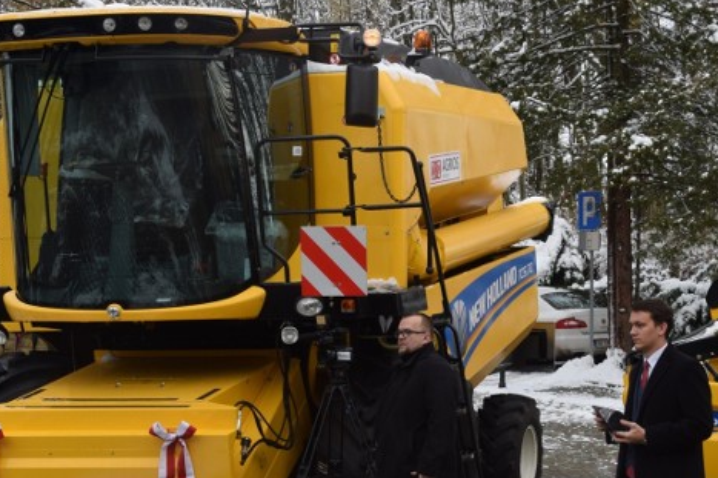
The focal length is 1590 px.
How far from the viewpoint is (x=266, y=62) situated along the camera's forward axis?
31.9 ft

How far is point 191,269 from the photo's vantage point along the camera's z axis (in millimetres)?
9368

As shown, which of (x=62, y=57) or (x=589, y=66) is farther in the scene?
(x=589, y=66)

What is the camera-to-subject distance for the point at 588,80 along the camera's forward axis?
990 inches

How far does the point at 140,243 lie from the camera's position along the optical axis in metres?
9.43

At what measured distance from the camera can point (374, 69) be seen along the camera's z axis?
8898 mm

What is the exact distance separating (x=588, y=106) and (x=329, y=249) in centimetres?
1566

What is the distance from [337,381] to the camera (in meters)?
9.07

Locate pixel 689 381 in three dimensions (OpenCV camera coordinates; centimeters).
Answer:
(152, 66, 723)

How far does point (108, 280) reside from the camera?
9473 millimetres

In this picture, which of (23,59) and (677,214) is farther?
(677,214)

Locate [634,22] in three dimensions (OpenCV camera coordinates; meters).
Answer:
(4.24, -3.35, 24.42)

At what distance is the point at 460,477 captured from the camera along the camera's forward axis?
9454 millimetres

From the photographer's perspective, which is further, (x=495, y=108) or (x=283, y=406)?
(x=495, y=108)

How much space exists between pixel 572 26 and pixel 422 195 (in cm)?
1523

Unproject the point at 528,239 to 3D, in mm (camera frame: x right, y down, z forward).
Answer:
(1464, -1, 13704)

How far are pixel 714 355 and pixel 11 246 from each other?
4395mm

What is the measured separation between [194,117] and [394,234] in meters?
1.55

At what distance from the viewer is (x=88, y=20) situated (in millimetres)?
9269

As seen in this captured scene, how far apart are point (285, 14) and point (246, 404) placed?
24343 mm

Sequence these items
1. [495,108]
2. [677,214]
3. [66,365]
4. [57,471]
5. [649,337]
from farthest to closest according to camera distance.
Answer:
[677,214], [495,108], [66,365], [57,471], [649,337]

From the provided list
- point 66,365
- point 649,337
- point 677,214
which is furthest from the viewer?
point 677,214

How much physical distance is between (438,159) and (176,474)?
357cm
